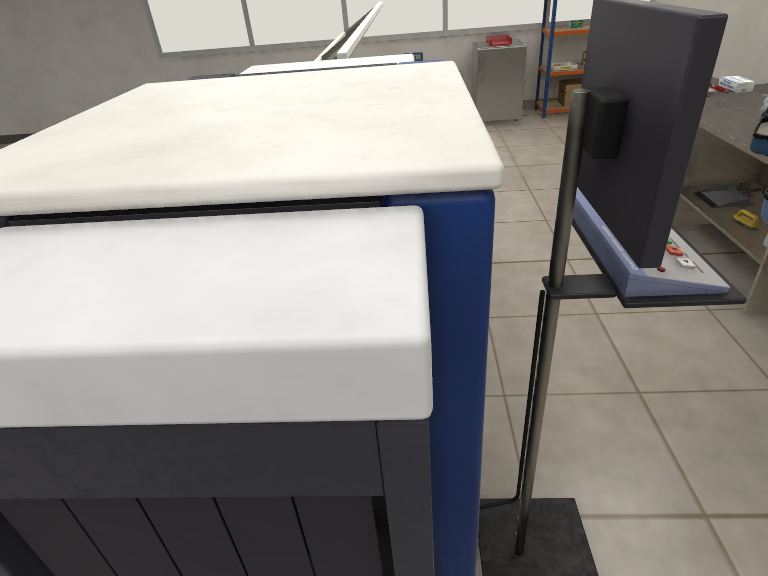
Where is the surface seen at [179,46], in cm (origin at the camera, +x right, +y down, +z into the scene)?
(-258.0, -304.7, 620.4)

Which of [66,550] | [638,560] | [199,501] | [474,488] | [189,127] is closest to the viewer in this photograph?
[199,501]

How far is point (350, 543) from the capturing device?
2.279ft

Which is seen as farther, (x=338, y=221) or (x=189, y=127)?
(x=189, y=127)

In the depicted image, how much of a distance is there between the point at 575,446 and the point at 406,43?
5507 millimetres

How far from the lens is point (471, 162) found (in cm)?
67.4

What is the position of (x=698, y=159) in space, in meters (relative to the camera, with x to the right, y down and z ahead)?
(2.075, -0.848, 3.245)

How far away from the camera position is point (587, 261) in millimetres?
3197

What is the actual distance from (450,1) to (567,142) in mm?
5834

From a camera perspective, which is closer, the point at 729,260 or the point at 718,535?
the point at 718,535

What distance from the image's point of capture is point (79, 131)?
99.9cm

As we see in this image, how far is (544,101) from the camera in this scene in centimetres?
593.5

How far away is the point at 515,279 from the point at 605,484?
1.460 m

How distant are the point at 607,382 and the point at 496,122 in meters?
4.501

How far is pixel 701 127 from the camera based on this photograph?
2.900 m

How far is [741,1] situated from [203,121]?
7.166 metres

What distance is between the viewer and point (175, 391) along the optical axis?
495 mm

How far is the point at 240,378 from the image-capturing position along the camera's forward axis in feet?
1.579

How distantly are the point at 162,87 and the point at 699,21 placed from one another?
1.279m

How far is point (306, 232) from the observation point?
25.35 inches

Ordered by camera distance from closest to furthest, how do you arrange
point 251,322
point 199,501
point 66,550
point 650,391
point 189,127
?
point 251,322 → point 199,501 → point 66,550 → point 189,127 → point 650,391

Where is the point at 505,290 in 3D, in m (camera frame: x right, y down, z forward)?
(0.739, 0.015, 2.990)

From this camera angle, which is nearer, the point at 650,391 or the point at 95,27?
the point at 650,391
